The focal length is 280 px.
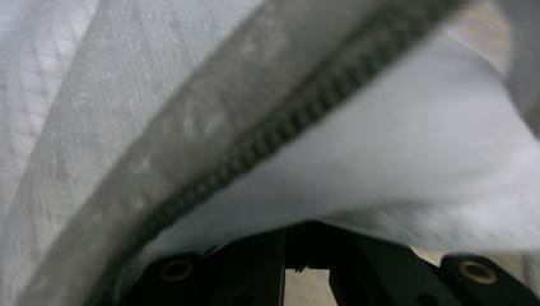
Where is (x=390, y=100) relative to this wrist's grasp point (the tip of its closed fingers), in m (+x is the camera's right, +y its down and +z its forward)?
(0.042, -0.029, 0.007)

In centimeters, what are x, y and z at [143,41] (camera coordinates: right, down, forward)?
(-7.8, -6.9, 17.0)

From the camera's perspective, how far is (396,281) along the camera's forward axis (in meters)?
0.059

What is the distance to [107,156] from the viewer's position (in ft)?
0.421

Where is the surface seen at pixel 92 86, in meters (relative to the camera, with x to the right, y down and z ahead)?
(-0.101, -0.038, 0.157)

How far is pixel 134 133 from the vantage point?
13.6 centimetres

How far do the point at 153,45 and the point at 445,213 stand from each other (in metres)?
0.174

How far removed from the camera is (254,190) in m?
0.095

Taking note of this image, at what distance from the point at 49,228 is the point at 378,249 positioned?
0.383 feet

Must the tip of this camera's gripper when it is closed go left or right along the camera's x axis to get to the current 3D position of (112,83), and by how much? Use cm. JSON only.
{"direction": "left", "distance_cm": 10.2}

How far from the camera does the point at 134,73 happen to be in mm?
162

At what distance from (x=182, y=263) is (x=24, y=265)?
0.069m

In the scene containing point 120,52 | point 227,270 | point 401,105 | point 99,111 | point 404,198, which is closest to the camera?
point 227,270

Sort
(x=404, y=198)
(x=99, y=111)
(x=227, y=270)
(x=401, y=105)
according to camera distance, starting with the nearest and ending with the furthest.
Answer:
(x=227, y=270), (x=404, y=198), (x=401, y=105), (x=99, y=111)

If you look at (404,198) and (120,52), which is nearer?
(404,198)

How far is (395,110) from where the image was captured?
116 millimetres

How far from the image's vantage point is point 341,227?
0.080 metres

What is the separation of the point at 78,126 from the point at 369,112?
141 millimetres

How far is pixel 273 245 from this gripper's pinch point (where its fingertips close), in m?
0.045

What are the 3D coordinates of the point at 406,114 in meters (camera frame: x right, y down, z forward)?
(0.058, -0.016, 0.114)

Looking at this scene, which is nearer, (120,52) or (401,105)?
(401,105)

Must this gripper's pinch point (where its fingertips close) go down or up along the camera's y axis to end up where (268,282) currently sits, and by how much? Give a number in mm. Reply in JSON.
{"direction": "down", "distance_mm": 22}

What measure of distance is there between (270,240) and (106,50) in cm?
16.2

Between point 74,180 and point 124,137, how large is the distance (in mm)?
29

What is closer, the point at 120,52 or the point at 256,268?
the point at 256,268

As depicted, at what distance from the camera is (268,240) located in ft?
0.246

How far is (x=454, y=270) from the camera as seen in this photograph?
6.2 centimetres
